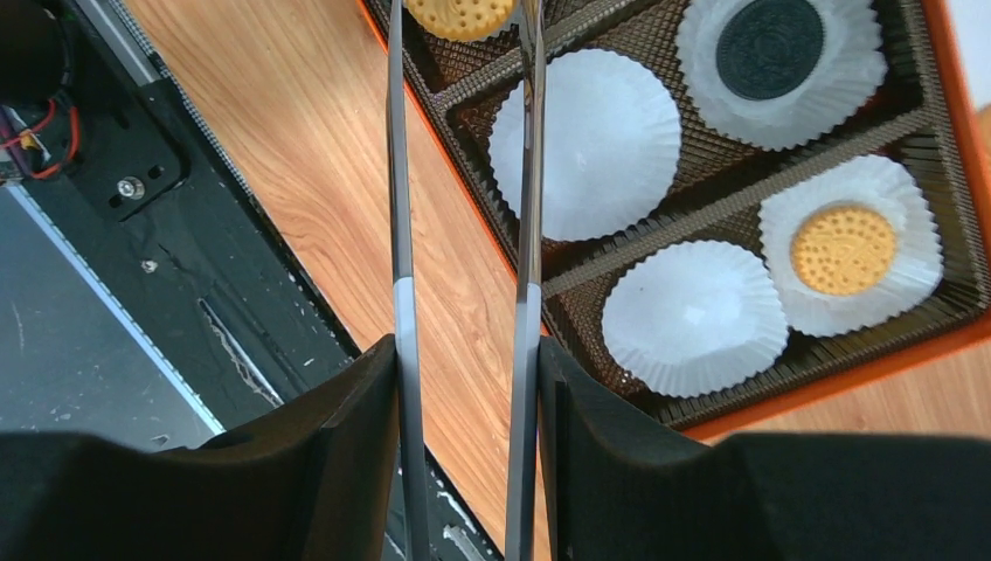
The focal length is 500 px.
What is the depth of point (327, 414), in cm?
8.6
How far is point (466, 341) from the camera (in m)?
0.32
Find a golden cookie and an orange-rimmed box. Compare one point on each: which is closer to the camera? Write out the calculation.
Golden cookie: at (844, 246), depth: about 26.3 cm
Orange-rimmed box: at (913, 125), depth: about 21.3 cm
Depths: 21.3 < 26.3
Closer: orange-rimmed box
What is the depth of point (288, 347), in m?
0.34
